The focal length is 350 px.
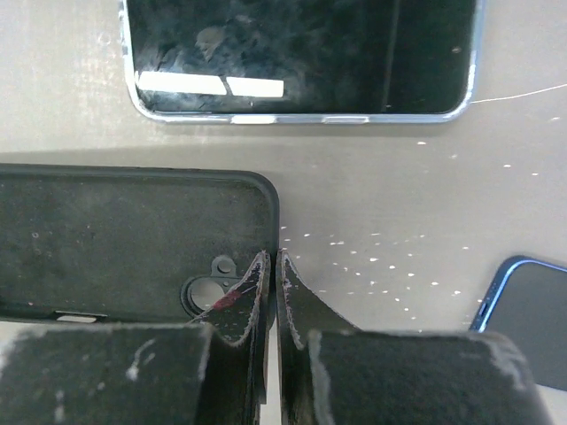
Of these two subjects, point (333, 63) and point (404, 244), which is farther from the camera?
point (404, 244)

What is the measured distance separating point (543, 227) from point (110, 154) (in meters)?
0.23

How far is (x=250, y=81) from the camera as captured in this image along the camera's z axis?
14.8cm

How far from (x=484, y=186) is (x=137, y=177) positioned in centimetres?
17.1

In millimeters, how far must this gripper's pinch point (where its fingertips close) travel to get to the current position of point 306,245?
35

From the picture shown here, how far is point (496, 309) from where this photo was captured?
0.19m

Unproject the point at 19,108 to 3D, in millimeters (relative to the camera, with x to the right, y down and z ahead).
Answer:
(-118, -48, 153)

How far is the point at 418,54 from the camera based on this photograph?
14.9 cm

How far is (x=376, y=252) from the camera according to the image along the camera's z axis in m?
0.18

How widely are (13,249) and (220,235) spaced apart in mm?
100

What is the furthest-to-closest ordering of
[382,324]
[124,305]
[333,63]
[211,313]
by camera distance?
[382,324], [124,305], [333,63], [211,313]

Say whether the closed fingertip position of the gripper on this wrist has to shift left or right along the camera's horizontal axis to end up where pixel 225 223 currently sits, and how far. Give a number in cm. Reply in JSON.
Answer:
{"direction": "left", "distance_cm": 2.3}

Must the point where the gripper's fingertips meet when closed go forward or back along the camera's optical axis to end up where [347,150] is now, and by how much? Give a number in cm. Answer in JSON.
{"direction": "forward", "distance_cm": 1.9}

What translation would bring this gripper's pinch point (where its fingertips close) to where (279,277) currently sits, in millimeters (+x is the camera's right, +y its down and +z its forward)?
(2, 1, -33)

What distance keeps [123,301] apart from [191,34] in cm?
12.7

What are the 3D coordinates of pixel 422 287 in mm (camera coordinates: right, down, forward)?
(77, 40, 191)

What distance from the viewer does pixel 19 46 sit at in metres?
0.15

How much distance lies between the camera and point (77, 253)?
16.4cm

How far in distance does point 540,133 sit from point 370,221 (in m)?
0.10

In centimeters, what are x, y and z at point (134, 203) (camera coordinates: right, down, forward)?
(-6.8, -0.6, 15.8)

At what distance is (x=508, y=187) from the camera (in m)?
0.18

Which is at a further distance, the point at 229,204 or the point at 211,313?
the point at 229,204

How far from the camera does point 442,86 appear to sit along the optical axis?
6.02 inches

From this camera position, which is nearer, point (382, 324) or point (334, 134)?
point (334, 134)

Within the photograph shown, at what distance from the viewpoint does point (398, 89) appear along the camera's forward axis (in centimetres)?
15.3

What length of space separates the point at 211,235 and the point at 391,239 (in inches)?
3.63

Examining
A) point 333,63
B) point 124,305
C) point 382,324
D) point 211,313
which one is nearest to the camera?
point 211,313
